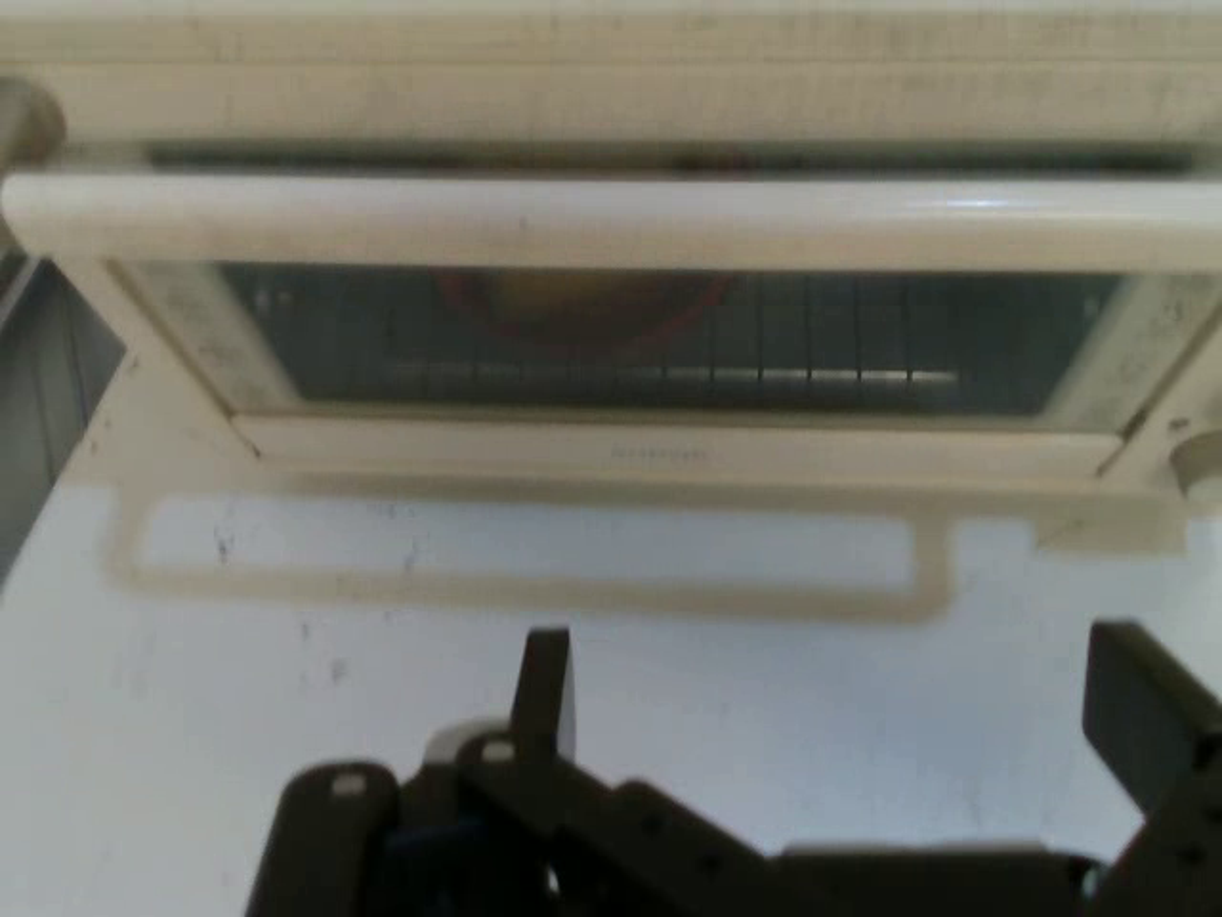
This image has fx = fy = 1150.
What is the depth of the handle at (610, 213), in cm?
29.4
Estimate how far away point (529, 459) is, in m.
0.538
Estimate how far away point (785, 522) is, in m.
0.567
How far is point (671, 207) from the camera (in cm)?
29.7
